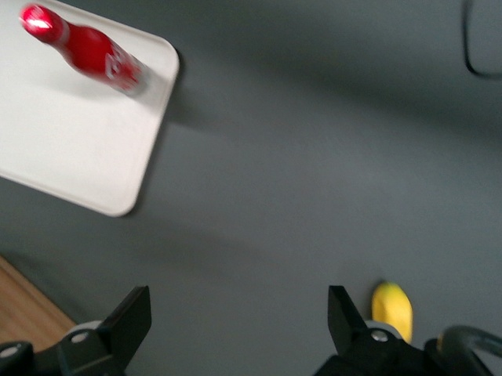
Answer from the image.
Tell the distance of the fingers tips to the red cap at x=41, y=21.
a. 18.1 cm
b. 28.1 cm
b
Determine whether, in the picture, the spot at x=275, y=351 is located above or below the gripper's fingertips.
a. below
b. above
a
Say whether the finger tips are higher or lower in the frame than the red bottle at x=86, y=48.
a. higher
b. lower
b
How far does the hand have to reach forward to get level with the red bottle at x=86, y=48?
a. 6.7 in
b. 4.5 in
a
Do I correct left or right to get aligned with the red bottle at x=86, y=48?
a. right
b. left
b
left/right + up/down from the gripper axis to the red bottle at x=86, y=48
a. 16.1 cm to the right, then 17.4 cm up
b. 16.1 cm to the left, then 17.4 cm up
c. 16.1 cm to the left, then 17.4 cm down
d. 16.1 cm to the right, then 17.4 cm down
b
